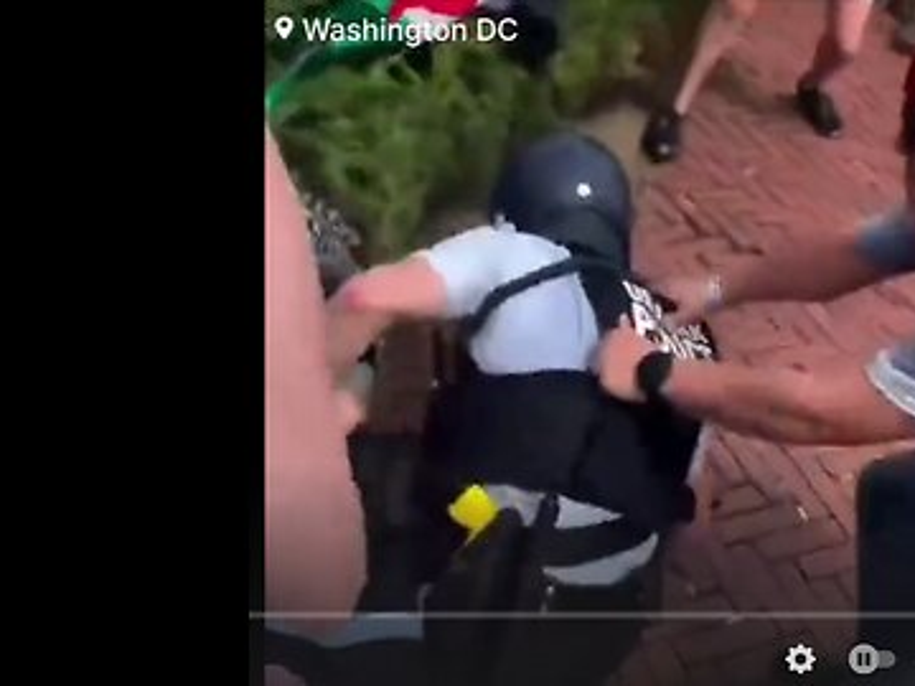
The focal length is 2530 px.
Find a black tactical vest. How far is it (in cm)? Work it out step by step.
Position in the image: (573, 415)
Opposite edges: (428, 412), (700, 423)
Apparent size = √((700 − 428)² + (423 − 412)²) = 272 px
Actual size ≈ 47.6 cm
Distance = focal length × actual size ÷ apparent size = 2530 × 47.6 ÷ 272 = 442.8 cm
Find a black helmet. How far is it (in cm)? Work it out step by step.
Position in the image: (568, 196)
Opposite edges: (507, 163), (629, 229)
Apparent size = √((629 − 507)² + (229 − 163)²) = 139 px
Actual size ≈ 24.2 cm
Distance = focal length × actual size ÷ apparent size = 2530 × 24.2 ÷ 139 = 440.5 cm
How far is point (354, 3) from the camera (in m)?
4.369
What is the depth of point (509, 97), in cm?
437.2
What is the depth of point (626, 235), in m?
4.440
